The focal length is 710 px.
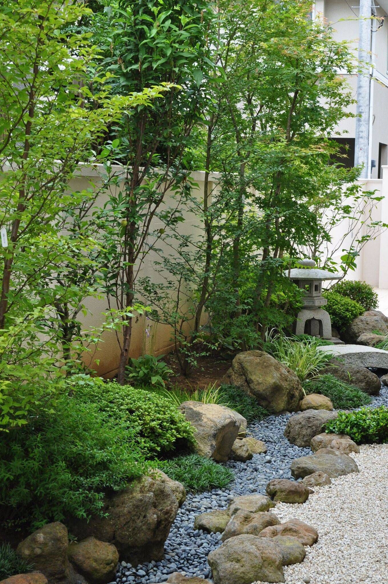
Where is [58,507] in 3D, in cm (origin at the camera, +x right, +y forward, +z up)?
(-61, 318, -97)

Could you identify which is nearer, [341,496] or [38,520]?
[38,520]

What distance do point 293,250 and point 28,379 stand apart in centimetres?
490

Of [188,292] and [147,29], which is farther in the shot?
[188,292]

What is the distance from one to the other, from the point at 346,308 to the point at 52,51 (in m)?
6.88

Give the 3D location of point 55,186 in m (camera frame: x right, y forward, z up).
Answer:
(-0.59, 3.03, 0.45)

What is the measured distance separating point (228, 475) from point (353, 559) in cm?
135

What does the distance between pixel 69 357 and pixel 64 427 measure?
377mm

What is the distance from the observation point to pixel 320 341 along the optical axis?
7.68m

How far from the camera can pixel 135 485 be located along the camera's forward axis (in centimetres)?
342

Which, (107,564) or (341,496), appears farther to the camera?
(341,496)

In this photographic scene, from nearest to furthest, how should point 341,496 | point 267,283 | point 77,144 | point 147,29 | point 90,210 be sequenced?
point 77,144 → point 341,496 → point 147,29 → point 90,210 → point 267,283

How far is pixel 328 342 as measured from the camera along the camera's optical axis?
797cm

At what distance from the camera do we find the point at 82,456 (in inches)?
133

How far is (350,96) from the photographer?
8374mm

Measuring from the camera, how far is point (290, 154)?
6.49 metres

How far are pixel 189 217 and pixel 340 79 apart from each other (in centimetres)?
240

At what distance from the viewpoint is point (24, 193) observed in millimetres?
2984

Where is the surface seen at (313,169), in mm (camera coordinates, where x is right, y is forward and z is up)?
(1331, 7859, 1365)

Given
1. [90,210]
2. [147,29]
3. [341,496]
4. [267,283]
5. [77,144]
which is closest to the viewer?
[77,144]

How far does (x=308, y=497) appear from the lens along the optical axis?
416cm

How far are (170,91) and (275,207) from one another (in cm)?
197

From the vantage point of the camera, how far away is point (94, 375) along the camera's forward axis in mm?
4920
